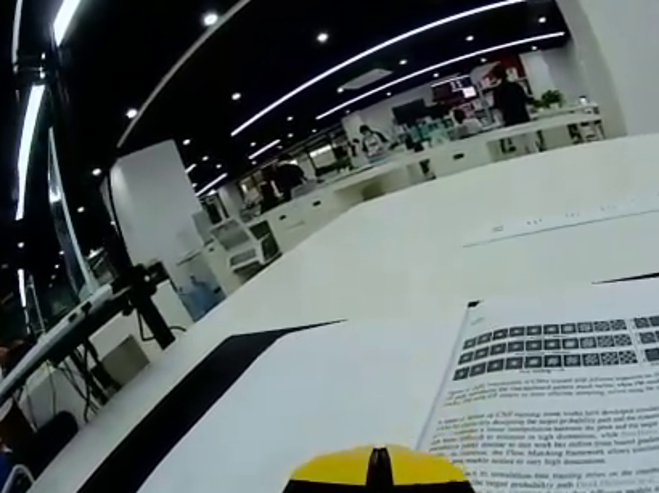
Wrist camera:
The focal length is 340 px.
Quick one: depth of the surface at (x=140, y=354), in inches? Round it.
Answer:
65
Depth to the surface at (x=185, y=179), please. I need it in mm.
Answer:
4781
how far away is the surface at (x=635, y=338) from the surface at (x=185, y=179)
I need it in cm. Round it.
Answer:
534
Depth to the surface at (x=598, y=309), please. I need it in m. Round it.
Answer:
0.13
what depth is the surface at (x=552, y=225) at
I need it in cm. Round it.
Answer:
28
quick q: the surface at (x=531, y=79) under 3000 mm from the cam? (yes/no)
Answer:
No.
